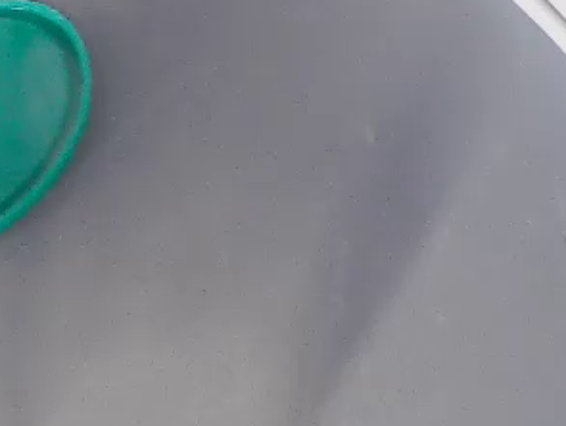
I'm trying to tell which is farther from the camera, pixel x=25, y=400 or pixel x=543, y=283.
Of pixel x=25, y=400 and pixel x=543, y=283, the one farther from the camera is pixel x=543, y=283.
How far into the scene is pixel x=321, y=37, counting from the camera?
Pixel x=321, y=37 is at a depth of 15.5 centimeters.
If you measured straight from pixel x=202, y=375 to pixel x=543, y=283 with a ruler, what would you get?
The estimated distance from pixel x=543, y=283 to pixel x=202, y=375 is 11.2 centimeters.
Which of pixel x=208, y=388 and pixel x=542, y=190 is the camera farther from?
Checking pixel x=208, y=388 against pixel x=542, y=190, the farther from the camera turns out to be pixel x=542, y=190.
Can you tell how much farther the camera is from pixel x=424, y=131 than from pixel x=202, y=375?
Seen from the camera, pixel x=424, y=131 lies further off than pixel x=202, y=375 by about 3.2 centimeters.
